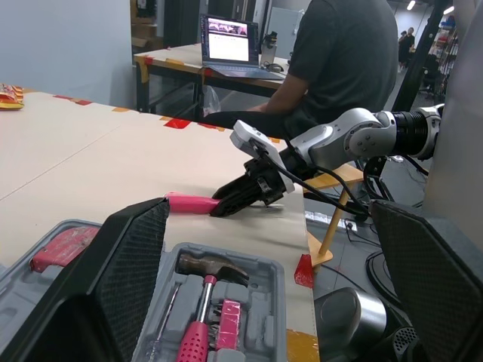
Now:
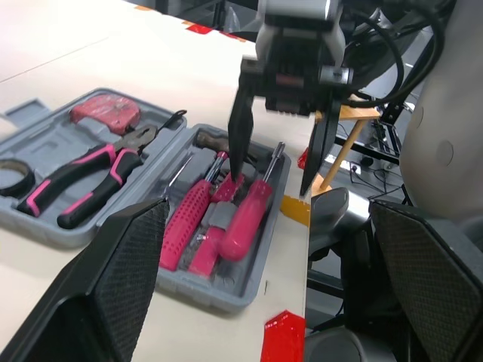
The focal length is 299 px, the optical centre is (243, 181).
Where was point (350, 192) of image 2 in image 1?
[358, 290]
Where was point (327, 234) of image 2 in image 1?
[342, 350]
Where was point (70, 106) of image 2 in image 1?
[30, 254]
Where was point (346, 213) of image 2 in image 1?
[360, 321]
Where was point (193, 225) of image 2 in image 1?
out of view
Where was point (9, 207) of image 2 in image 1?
out of view
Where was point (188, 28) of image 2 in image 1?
[166, 124]
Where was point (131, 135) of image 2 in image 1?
hidden
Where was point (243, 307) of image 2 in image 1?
out of view
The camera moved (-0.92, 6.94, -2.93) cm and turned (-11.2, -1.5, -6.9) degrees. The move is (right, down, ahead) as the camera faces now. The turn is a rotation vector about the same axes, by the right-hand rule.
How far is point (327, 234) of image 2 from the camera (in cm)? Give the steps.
Match in image 1: (342, 350)
Lens distortion: small
With the camera's turn undone = (342, 350) rotated by (11.2, 1.5, 6.9) degrees = (326, 291)
Shift in y = 291 - 234 = 57 px
Pixels from centre = 291 - 181 = 110 px
Depth = (focal length * move down - pixels from centre * move ahead) / shift = (299 * 6.94 - 110 * (-2.93)) / 57 = (2075.06 - (-322.3)) / 57 = 2397.36 / 57 = 42.1 cm
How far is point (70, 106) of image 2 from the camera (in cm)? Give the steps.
Match in image 1: (30, 254)
Lens distortion: small
With the camera's turn undone = (30, 254) rotated by (11.2, 1.5, 6.9) degrees = (42, 169)
Shift in y = 169 - 106 = 63 px
Pixels from centre = 169 - 181 = -12 px
Depth = (focal length * move down - pixels from centre * move ahead) / shift = (299 * 6.94 - (-12) * (-2.93)) / 63 = (2075.06 - 35.16) / 63 = 2039.9 / 63 = 32.4 cm
